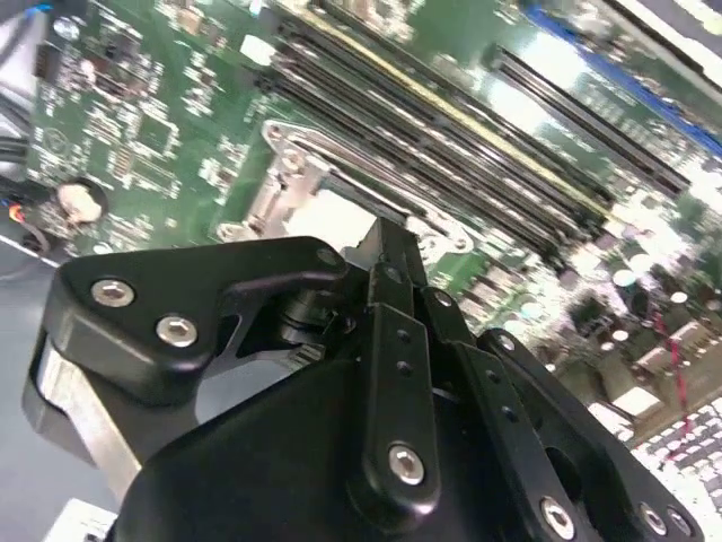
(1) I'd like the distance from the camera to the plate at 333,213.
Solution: Approx. 195 millimeters.
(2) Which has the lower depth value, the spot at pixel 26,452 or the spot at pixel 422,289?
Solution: The spot at pixel 422,289.
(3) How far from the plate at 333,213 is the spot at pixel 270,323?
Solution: Approx. 95 millimeters.
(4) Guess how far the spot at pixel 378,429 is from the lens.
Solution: Approx. 66 millimeters.
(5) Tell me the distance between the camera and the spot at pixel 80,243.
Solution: Approx. 230 millimeters.
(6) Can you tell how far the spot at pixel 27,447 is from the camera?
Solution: Approx. 167 millimeters.
